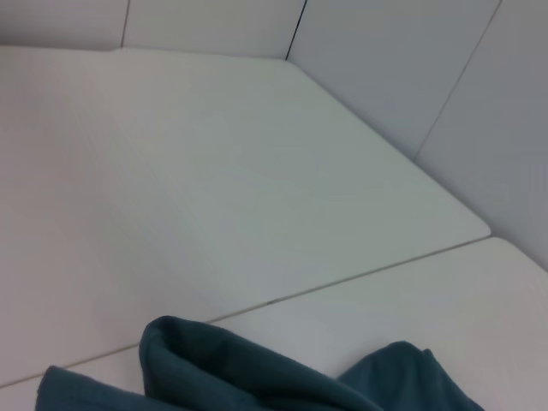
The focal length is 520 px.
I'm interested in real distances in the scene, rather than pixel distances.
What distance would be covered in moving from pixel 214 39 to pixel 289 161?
0.363 meters

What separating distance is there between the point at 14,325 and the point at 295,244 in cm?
32.2

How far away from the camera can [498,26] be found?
31.72 inches

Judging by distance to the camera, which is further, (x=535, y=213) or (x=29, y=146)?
(x=535, y=213)

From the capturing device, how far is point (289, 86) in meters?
1.044

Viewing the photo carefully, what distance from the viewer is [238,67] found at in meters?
1.035

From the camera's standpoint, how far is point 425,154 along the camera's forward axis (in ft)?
3.067

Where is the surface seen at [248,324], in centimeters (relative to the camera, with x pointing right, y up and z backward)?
(-2.0, -11.3, -51.2)

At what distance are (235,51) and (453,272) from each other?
2.060ft

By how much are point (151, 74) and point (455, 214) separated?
0.551 m

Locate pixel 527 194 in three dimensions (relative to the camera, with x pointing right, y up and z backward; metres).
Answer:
(0.395, 0.021, -0.806)

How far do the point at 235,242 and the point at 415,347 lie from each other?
0.227 metres

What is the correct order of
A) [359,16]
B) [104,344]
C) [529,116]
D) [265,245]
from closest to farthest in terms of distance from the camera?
[104,344], [265,245], [529,116], [359,16]

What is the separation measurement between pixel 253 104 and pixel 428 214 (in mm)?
353

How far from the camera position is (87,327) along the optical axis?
45.0 centimetres

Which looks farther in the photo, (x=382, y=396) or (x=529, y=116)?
(x=529, y=116)

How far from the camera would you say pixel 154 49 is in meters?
0.959

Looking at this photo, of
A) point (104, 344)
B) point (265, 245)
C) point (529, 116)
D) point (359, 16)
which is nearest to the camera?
point (104, 344)

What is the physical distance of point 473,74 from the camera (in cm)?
84.7

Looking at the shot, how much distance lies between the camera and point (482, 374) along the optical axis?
56.5 centimetres

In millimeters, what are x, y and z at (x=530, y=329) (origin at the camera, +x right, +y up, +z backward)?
(326, -150, -657)

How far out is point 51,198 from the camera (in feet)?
1.850

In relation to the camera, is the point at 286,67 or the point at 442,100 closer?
the point at 442,100
